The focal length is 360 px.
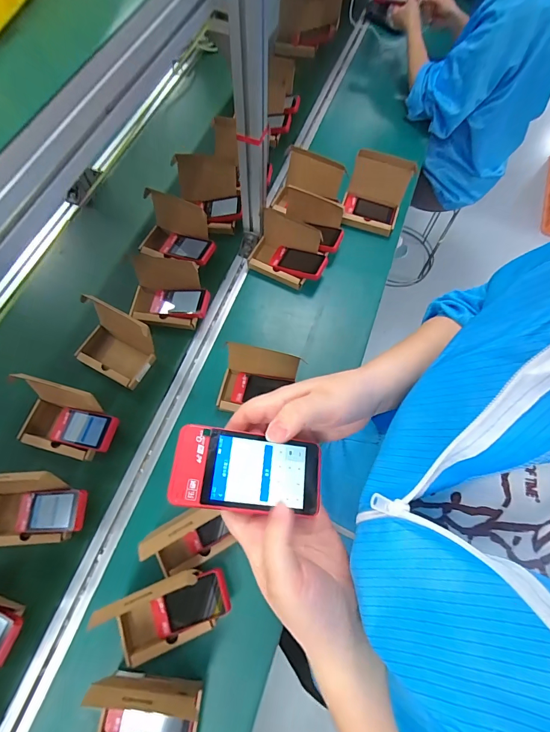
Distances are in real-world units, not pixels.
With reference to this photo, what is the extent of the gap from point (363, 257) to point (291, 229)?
0.597 feet

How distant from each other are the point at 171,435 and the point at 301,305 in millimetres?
389

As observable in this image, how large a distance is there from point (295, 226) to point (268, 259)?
0.160m

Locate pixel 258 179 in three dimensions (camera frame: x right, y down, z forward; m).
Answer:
(-0.039, -0.442, 0.843)

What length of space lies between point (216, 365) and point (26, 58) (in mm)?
502

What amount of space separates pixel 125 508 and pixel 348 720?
498 mm

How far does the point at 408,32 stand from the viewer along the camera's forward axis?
4.503 feet

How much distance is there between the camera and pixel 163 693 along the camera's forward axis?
45.2 centimetres

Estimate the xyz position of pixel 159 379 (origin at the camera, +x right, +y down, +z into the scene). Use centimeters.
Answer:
(-24.5, 2.9, 75.5)

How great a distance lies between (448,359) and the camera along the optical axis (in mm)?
276

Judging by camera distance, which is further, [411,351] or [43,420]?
[43,420]

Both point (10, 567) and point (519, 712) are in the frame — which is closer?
point (519, 712)

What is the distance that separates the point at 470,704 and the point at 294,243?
77.5 centimetres

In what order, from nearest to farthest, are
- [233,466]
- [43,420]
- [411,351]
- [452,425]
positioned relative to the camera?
[452,425], [233,466], [411,351], [43,420]

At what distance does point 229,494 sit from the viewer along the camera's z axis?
30.7cm

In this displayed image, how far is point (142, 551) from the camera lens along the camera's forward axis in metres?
0.506

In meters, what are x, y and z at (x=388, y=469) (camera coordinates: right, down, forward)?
(0.088, 0.080, 0.275)

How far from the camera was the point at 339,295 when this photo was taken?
79.3cm

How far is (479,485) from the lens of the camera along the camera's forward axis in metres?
0.230

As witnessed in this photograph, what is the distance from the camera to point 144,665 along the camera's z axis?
53.2 centimetres

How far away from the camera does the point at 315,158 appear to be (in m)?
0.863

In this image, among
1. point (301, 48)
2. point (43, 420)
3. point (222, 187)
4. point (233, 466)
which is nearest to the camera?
point (233, 466)

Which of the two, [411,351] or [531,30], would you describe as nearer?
[411,351]
